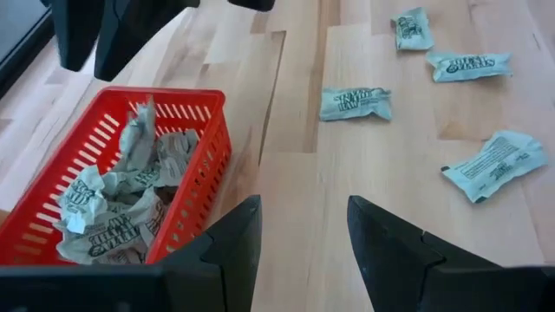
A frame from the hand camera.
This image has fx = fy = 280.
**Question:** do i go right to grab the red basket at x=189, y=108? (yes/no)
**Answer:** no

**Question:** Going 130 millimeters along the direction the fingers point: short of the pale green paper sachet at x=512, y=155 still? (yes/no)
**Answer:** no

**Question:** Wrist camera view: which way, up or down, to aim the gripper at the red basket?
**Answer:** up

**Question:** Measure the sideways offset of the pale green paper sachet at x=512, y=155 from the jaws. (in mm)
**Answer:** 137 millimeters right

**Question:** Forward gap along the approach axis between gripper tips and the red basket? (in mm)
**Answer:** 112 millimeters

